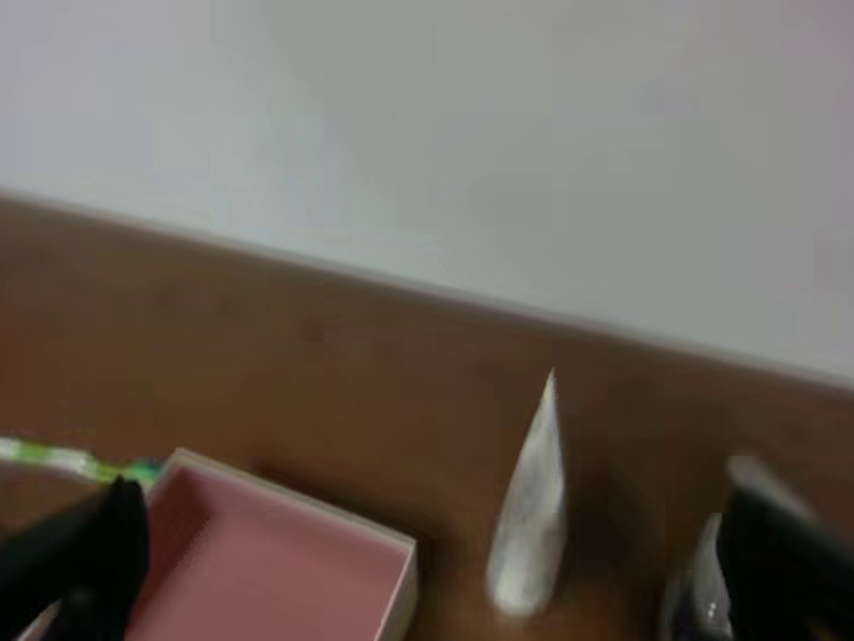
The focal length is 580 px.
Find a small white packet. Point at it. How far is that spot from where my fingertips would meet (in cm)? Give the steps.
Where the fingertips would meet: pixel (431, 530), depth: about 9.5 cm
Small white packet: pixel (527, 552), depth: about 35.2 cm
Ahead = object depth - fingertip depth = 35.2 - 9.5 = 25.7 cm
Right of the fingertips: about 5.8 cm
Down from the fingertips: about 10.9 cm
Straight-line distance = sqrt(ahead^2 + right^2 + down^2) = sqrt(25.7^2 + 5.8^2 + 10.9^2) = 28.5 cm
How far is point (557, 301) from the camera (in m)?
0.635
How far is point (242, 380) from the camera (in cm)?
57.4
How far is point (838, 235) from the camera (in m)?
0.478
